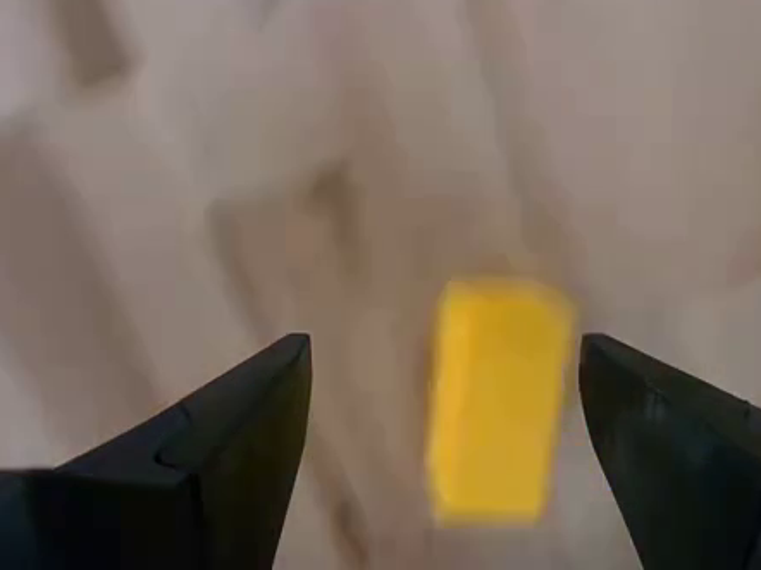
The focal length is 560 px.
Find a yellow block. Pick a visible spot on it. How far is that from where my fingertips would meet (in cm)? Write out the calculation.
Where the fingertips would meet: at (451, 362), depth ≈ 11.0 cm
Yellow block: at (496, 396), depth ≈ 14.3 cm
Forward = object depth − fingertip depth = 14.3 − 11.0 = 3.3 cm
Right of the fingertips ≈ 1.5 cm
Down from the fingertips ≈ 1.5 cm
Distance = √(forward² + right² + down²) = √(3.3² + 1.5² + 1.5²) = 3.9 cm
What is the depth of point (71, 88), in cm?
15.5
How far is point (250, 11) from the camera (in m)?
0.155
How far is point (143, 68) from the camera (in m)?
0.155
